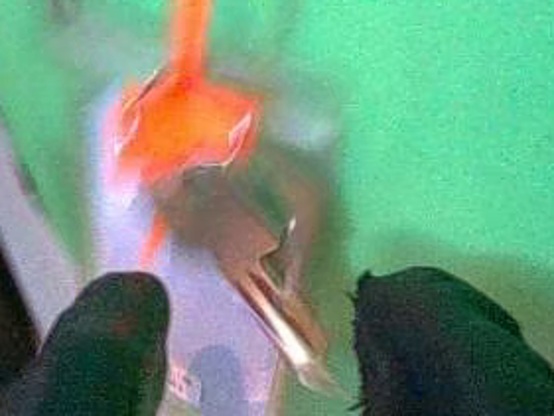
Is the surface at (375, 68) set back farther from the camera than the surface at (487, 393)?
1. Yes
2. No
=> 1.
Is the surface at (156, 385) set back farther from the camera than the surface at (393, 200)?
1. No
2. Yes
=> 1.
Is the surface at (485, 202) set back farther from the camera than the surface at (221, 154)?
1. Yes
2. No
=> 2.
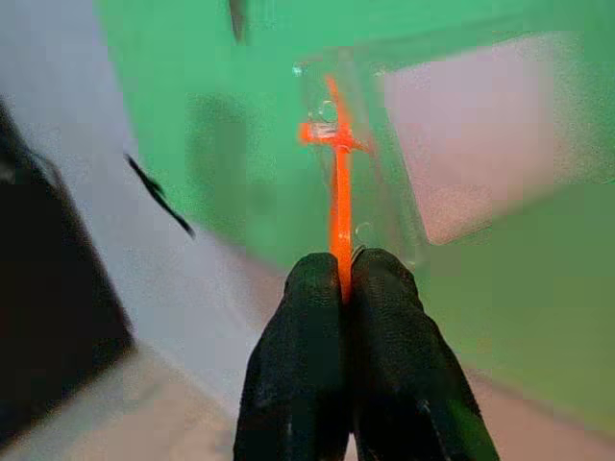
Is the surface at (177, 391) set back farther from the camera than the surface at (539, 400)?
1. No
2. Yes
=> 2.
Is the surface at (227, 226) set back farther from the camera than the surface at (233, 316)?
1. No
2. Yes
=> 1.
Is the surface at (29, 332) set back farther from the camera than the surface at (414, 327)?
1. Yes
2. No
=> 1.
